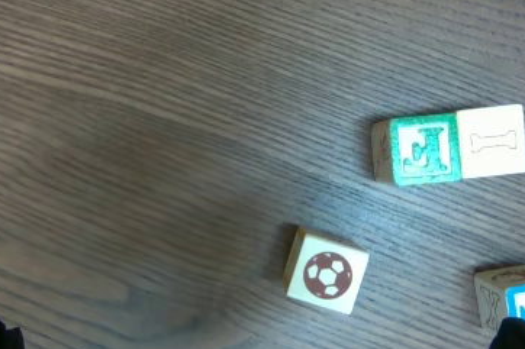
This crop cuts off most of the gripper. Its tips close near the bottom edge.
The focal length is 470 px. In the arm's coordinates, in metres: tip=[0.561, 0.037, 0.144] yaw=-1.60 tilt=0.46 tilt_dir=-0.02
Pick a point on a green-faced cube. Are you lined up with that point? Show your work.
Green-faced cube: at (415, 141)
Spot straight below the gripper: (235, 244)
Gap right in the picture ≈ 0.079 m
Gap up in the picture ≈ 0.051 m
Picture right, in the arm's axes = (cos(yaw), sin(yaw)) = (cos(-1.60), sin(-1.60)) = (-0.029, -1.000)
Picture up, in the arm's axes = (-sin(yaw), cos(yaw)) = (1.000, -0.029)
Move = gap right · picture right + gap up · picture up = 0.079 · (-0.029, -1.000) + 0.051 · (1.000, -0.029) = (0.049, -0.080) m
Target = tip + move = (0.561, 0.037) + (0.049, -0.080) = (0.610, -0.043) m
Length of the move = √(0.049² + (-0.080)²) = 0.094 m
Lined up (within 0.02 m)? 0.094 ≥ 0.02, so no
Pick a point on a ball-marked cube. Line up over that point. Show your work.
Ball-marked cube: at (325, 270)
Spot straight below the gripper: (235, 244)
Gap right in the picture ≈ 0.040 m
Gap up in the picture ≈ -0.007 m
Picture right, in the arm's axes = (cos(yaw), sin(yaw)) = (cos(-1.60), sin(-1.60)) = (-0.029, -1.000)
Picture up, in the arm's axes = (-sin(yaw), cos(yaw)) = (1.000, -0.029)
Move = gap right · picture right + gap up · picture up = 0.040 · (-0.029, -1.000) + (-0.007) · (1.000, -0.029) = (-0.008, -0.040) m
Target = tip + move = (0.561, 0.037) + (-0.008, -0.040) = (0.553, -0.003) m
Length of the move = √((-0.008)² + (-0.040)²) = 0.041 m
Lined up already (within 0.02 m)? 0.041 ≥ 0.02, so no
